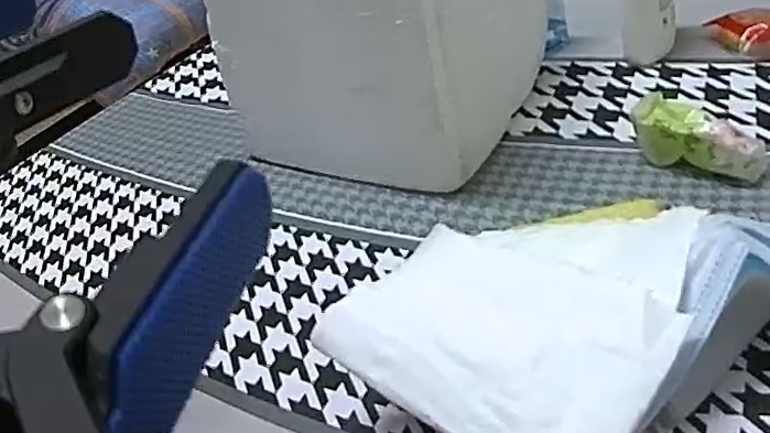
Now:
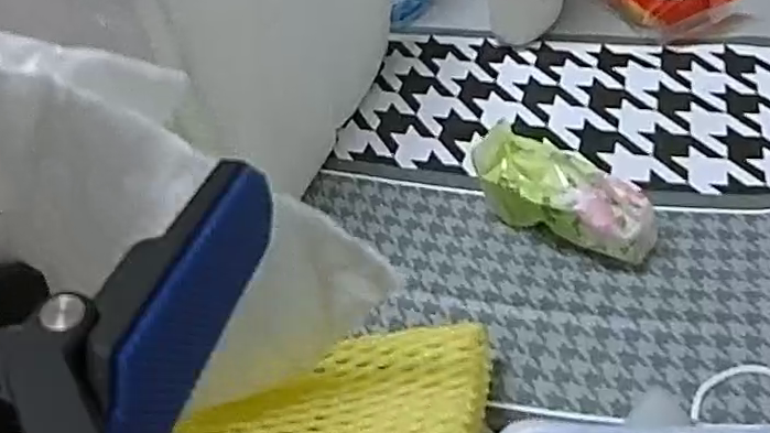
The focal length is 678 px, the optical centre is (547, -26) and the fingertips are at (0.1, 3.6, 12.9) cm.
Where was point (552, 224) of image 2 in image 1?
[690, 156]
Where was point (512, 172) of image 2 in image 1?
[664, 115]
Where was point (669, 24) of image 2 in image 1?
[759, 46]
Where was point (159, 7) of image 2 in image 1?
out of view
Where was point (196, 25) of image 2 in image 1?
out of view
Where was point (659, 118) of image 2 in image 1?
[758, 104]
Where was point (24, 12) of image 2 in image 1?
out of view
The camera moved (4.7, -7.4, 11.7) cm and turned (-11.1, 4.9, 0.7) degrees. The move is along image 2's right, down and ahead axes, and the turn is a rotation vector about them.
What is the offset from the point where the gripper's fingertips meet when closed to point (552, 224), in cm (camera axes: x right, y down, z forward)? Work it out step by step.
Same point in image 1: (690, 156)
Lens distortion: small
With the camera's turn undone = (690, 156) rotated by (11.1, -4.9, -0.7) degrees = (628, 18)
Disparity in y = 18 - 224 = -206 px
Pixels from centre = 18 - (-26) = 44 px
Depth = (focal length × move down - pixels from centre × move ahead) / disparity = (678 × (-7.4) - 44 × 11.7) / (-206) = (-5017.2 - 514.8) / (-206) = -5532 / (-206) = 26.9 cm
Right of the camera ≈ 0.2 cm
Down from the camera ≈ 10.4 cm
From the fingertips = (right, down, depth) - fingertips = (0.2, 10.4, 26.9) - (0.1, 3.6, 12.9) = (0.1, 6.8, 14.0) cm
Would the fingertips close on that exact spot? no
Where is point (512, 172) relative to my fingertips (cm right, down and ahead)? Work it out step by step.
Same point in image 1: (664, 115)
Lens distortion: small
With the camera's turn undone = (664, 115) rotated by (11.1, -4.9, -0.7) degrees = (604, -20)
Disparity in y = -20 - 172 = -192 px
Pixels from centre = -20 - (-26) = 6 px
Depth = (focal length × move down - pixels from centre × move ahead) / disparity = (678 × (-7.4) - 6 × 11.7) / (-192) = (-5017.2 - 70.2) / (-192) = -5087.4 / (-192) = 26.5 cm
Right of the camera ≈ -1.4 cm
Down from the camera ≈ 8.0 cm
From the fingertips = (right, down, depth) - fingertips = (-1.4, 8.0, 26.5) - (0.1, 3.6, 12.9) = (-1.5, 4.4, 13.6) cm
Would the fingertips close on that exact spot? no
